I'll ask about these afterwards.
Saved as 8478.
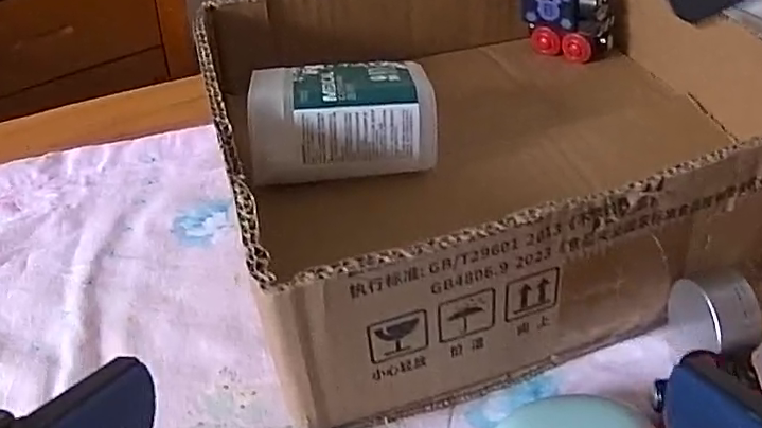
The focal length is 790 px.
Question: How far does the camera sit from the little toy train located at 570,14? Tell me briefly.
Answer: Roughly 0.452 m.

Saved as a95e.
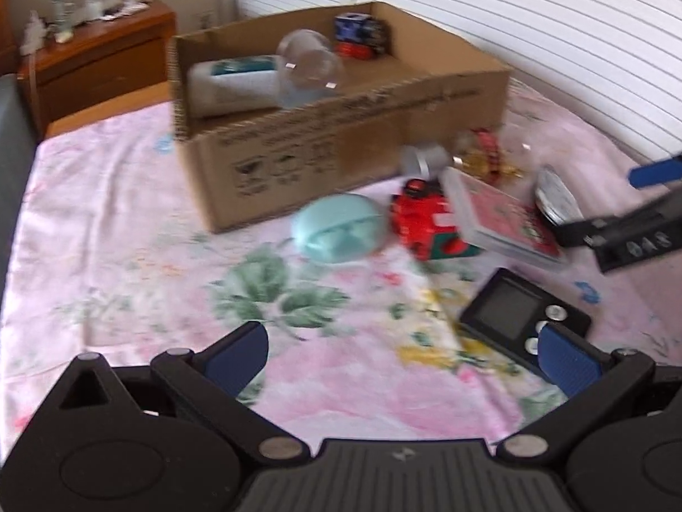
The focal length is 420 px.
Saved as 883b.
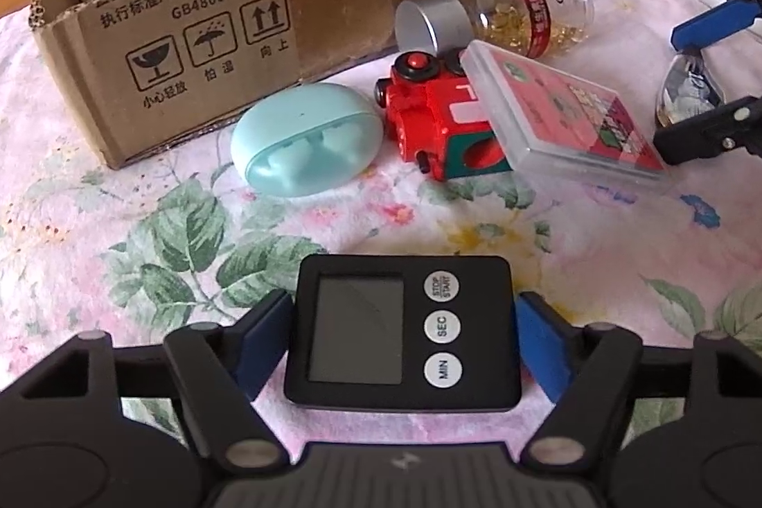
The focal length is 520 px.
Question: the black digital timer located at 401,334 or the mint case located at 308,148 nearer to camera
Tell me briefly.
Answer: Closer: the black digital timer

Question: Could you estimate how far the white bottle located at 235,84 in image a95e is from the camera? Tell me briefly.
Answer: Depth: 0.314 m.

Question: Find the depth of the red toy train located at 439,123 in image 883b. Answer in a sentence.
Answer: The depth is 0.188 m.

